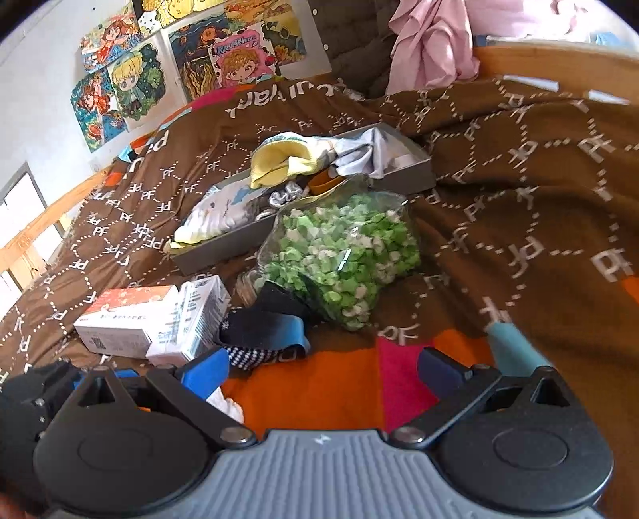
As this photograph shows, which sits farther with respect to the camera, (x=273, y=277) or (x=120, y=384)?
(x=273, y=277)

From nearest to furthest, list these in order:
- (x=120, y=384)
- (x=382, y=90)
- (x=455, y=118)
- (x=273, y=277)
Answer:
(x=120, y=384) < (x=273, y=277) < (x=455, y=118) < (x=382, y=90)

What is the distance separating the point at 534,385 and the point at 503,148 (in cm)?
25.4

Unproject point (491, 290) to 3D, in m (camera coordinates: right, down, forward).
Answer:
(0.112, 0.009, 0.175)

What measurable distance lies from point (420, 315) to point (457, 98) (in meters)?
0.282

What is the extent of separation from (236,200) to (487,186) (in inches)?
12.21

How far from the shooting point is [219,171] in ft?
1.978

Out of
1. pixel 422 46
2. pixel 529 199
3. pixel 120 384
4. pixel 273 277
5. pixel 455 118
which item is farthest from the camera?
pixel 422 46

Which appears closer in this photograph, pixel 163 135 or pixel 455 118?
pixel 455 118

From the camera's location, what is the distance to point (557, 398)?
0.062m

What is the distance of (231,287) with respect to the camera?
0.326 metres

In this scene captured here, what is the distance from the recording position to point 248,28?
84.1 cm

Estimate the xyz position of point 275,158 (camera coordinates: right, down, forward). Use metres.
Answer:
(-0.060, -0.148, 0.345)

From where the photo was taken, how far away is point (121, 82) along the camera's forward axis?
85.1 centimetres

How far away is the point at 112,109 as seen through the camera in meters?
0.915

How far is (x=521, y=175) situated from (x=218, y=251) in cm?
34.4

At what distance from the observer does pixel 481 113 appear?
26.9 cm

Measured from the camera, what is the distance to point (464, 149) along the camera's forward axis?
295 mm

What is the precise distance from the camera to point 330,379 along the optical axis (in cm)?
19.0

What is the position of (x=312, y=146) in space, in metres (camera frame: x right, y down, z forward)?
(-0.012, -0.152, 0.320)

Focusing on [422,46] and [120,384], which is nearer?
[120,384]

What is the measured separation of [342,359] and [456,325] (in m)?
0.081

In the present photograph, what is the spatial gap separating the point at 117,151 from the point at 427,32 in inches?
52.18
